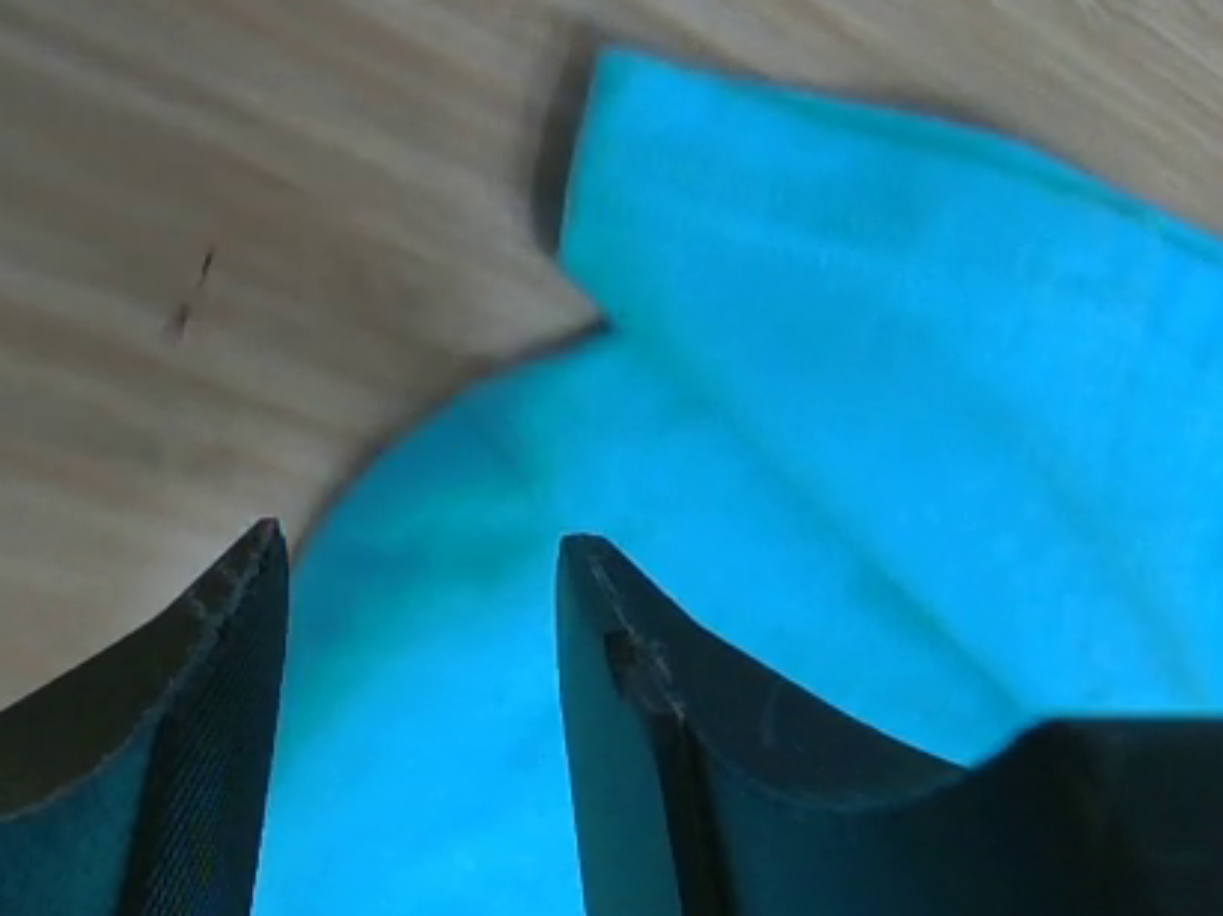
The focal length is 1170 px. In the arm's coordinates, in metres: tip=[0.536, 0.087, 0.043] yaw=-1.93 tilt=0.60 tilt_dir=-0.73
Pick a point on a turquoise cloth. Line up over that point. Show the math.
Turquoise cloth: pixel (1004, 453)
Going straight down, the gripper lands at: (396, 486)
Offset right in the picture ≈ 0.097 m
Offset up in the picture ≈ -0.001 m
Picture right, in the arm's axes = (cos(yaw), sin(yaw)) = (cos(-1.93), sin(-1.93)) = (-0.352, -0.936)
Picture up, in the arm's axes = (-sin(yaw), cos(yaw)) = (0.936, -0.352)
Move = offset right · picture right + offset up · picture up = 0.097 · (-0.352, -0.936) + (-0.001) · (0.936, -0.352) = (-0.035, -0.090) m
Target = tip + move = (0.536, 0.087) + (-0.035, -0.090) = (0.501, -0.003) m
Length of the move = √((-0.035)² + (-0.090)²) = 0.097 m
Lined up to begin with (within 0.02 m)? 0.097 ≥ 0.02, so no
